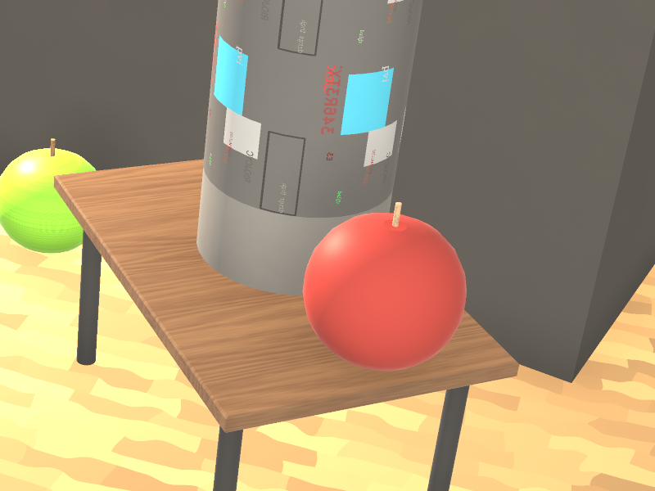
the point at 131,127 range from camera = 91.1 centimetres.
farther one between the point at 336,385 and the point at 637,291 = The point at 637,291.
depth to the point at 215,484 = 65.0 centimetres.
